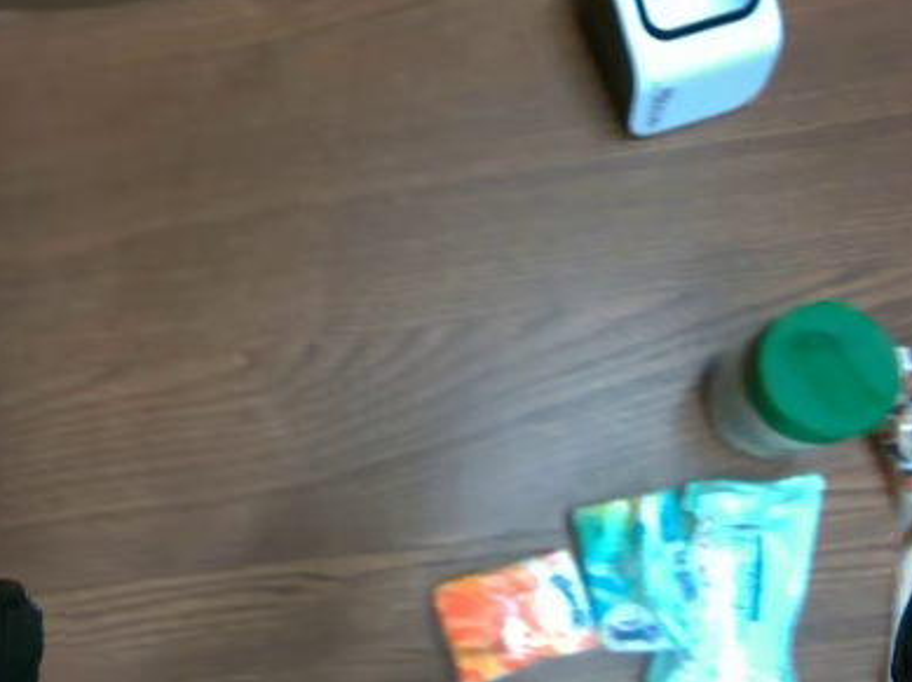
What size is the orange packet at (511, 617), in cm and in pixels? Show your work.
Actual size ≈ 7.2 cm
Endpoints: (448, 638), (584, 595)
Size in the image = √((584 - 448)² + (638 - 595)²) = 143 px
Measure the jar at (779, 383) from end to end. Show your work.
Actual size ≈ 9.2 cm
Endpoints: (709, 401), (896, 355)
Size in the image = √((896 - 709)² + (401 - 355)²) = 193 px
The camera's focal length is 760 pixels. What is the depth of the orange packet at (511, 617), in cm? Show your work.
Distance from the camera = focal length × actual size / size in the image = 760 × 7.2 / 143 = 38.3 cm
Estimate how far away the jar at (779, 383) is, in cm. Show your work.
Distance from the camera = focal length × actual size / size in the image = 760 × 9.2 / 193 = 36.2 cm
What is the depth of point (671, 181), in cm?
46.7
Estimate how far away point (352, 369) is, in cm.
44.3
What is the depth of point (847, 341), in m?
0.354
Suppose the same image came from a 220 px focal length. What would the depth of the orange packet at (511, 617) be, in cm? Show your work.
Distance from the camera = focal length × actual size / size in the image = 220 × 7.2 / 143 = 11.1 cm
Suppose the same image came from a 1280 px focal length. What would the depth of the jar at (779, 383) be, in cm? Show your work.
Distance from the camera = focal length × actual size / size in the image = 1280 × 9.2 / 193 = 61.0 cm
